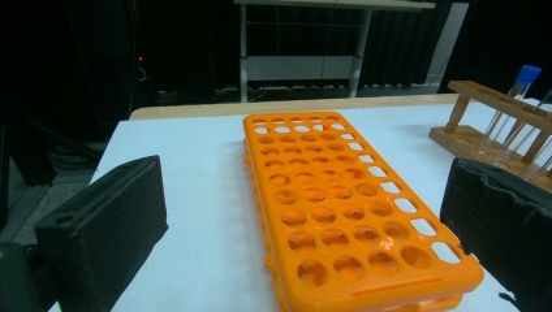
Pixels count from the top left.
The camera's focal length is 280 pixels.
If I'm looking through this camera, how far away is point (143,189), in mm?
About 76mm from the camera.
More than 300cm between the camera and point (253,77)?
nope
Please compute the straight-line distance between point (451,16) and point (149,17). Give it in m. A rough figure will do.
I get 2.36m.
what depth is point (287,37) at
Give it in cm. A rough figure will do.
Estimated at 205cm.
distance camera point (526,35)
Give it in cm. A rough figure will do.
That's 112cm.
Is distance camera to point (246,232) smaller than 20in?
yep
